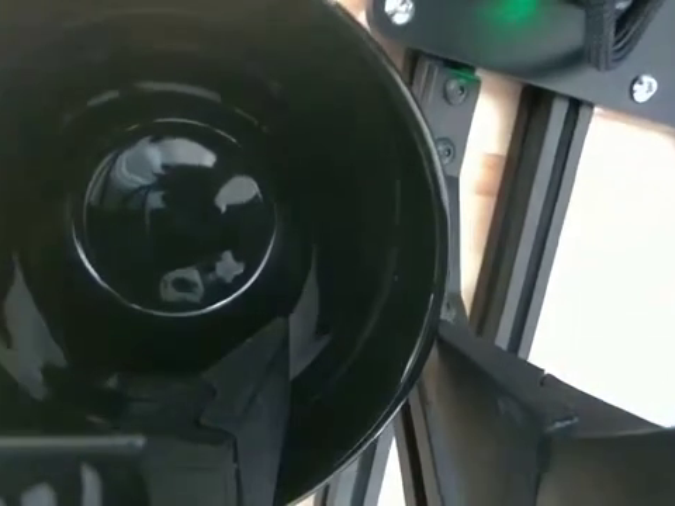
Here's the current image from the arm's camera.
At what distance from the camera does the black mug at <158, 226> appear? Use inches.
6 inches
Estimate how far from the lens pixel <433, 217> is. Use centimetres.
9 centimetres
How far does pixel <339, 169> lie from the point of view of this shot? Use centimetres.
12 centimetres
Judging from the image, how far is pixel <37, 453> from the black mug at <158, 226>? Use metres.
0.12 metres
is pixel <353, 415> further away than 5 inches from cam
No
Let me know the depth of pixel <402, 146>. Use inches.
4 inches
